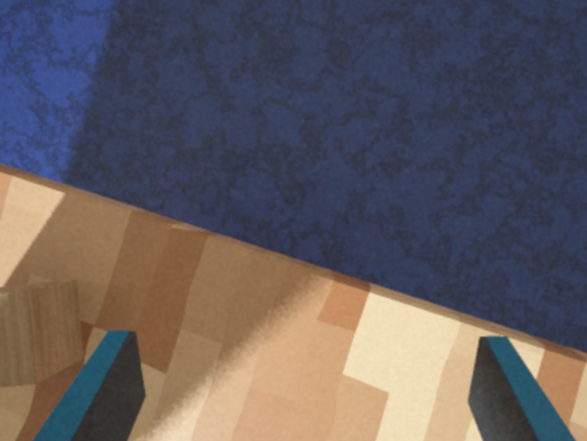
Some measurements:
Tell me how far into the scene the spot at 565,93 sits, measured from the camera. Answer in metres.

1.12 m, roughly.

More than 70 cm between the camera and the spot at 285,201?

yes

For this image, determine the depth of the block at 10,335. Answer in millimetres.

That's 232 mm.

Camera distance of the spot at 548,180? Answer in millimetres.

Maybe 1119 mm.

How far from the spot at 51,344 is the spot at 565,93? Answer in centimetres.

Around 120 cm.

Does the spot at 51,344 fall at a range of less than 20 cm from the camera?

no

